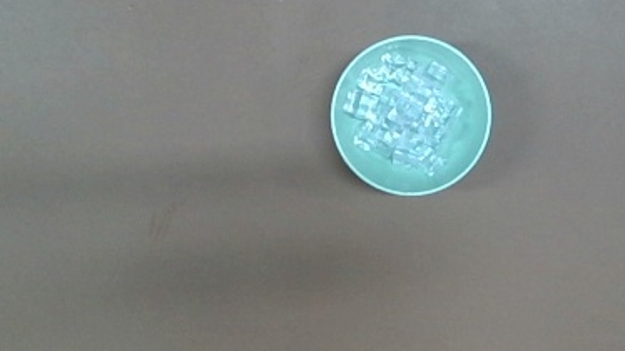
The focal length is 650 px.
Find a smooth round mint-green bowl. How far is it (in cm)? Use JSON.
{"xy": [472, 129], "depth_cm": 56.4}
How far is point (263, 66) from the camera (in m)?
0.590
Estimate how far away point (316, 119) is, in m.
0.597
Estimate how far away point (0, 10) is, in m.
0.585
